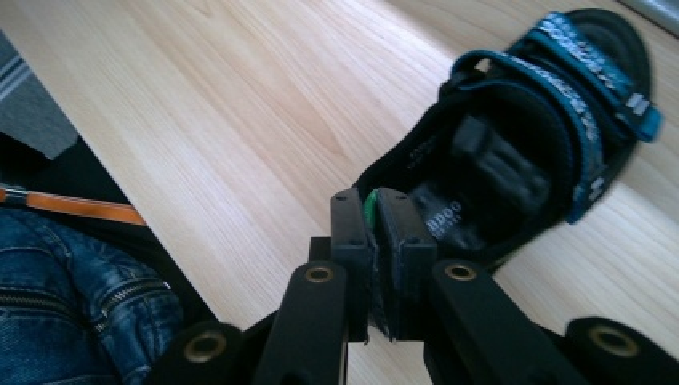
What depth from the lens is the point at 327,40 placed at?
9.00 inches

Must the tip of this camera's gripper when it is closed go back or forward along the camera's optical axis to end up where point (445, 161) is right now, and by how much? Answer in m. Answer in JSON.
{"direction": "forward", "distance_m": 0.032}

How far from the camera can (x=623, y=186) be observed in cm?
18.7

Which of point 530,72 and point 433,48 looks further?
point 433,48

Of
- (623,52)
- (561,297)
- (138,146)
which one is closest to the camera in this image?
(623,52)

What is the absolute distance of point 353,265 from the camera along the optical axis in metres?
0.07

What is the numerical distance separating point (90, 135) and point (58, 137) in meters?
1.05

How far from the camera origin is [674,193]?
0.18 metres

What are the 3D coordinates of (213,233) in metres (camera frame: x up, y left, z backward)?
(-0.026, 0.078, -0.217)

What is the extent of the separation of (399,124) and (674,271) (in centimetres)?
16.1

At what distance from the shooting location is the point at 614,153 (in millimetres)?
132

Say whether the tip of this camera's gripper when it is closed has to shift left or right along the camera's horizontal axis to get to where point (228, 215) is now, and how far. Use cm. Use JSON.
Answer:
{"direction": "left", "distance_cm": 7.8}

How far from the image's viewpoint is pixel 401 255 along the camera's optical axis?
2.92 inches

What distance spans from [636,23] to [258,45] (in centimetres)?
23.0

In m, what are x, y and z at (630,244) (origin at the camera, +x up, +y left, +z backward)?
(-0.028, -0.153, -0.182)

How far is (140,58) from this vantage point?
0.25m

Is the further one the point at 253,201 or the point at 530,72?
the point at 253,201

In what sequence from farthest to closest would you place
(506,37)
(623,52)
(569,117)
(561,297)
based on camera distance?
(506,37) > (561,297) > (623,52) > (569,117)

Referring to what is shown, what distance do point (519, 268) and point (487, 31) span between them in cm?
14.3

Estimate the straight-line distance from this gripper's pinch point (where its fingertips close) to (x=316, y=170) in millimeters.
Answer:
106

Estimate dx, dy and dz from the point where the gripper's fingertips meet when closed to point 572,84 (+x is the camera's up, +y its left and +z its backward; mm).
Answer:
(48, -81, -20)

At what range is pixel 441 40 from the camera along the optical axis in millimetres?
217

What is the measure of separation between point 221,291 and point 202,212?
50 mm

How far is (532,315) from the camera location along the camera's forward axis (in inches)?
7.19

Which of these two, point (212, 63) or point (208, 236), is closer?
point (208, 236)

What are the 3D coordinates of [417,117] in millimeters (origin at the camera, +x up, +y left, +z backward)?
(45, -47, -210)
